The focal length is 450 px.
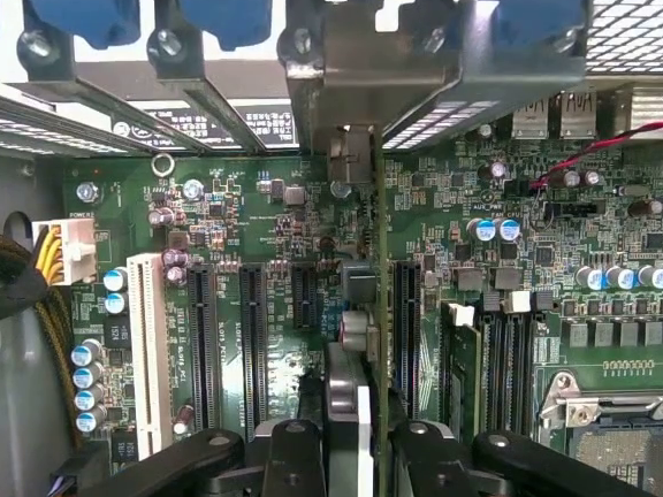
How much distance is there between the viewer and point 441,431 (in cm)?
10.8

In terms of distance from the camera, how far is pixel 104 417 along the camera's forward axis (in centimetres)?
18.1

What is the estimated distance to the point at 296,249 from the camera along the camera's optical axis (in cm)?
18.1

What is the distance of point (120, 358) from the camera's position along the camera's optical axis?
0.595 ft

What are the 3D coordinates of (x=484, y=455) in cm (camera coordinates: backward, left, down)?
(-9.7, -3.2, 4.4)

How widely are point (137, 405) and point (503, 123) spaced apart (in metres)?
0.176

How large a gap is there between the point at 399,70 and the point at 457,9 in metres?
0.012

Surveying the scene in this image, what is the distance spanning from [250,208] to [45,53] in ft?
0.370

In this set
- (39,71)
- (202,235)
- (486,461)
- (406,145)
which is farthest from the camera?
(202,235)

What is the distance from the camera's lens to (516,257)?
0.606 feet

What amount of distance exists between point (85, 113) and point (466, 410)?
0.509ft

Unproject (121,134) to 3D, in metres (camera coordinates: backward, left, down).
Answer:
(-0.132, 0.062, -0.034)

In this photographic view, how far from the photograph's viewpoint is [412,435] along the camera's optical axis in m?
0.102

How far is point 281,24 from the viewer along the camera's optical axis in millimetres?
67

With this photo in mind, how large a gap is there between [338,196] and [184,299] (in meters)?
0.074

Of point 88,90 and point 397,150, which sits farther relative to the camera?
point 397,150

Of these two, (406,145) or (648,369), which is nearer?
(406,145)

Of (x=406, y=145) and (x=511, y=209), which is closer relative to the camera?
(x=406, y=145)

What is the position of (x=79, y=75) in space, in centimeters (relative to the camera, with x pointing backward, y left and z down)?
(-7.1, 4.0, -2.8)

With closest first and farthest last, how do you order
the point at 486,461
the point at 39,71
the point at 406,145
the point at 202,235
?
1. the point at 39,71
2. the point at 486,461
3. the point at 406,145
4. the point at 202,235

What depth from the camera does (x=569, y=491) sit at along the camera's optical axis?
0.269 ft

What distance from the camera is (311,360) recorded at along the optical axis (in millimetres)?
187

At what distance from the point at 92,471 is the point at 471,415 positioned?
0.478 feet
